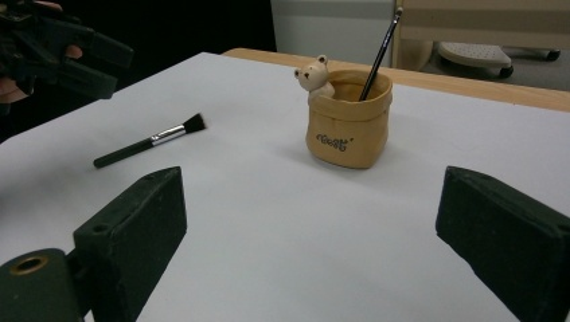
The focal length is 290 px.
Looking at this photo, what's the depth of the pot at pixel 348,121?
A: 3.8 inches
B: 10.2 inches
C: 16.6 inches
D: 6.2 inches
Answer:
B
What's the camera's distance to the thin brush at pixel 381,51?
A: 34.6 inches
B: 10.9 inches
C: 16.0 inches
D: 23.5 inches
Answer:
B
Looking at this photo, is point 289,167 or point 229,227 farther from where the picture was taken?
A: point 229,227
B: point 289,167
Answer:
B
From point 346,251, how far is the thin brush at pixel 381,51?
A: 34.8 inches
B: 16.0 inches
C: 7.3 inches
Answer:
C
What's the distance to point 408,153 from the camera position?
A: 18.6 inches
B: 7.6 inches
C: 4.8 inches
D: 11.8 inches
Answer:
D
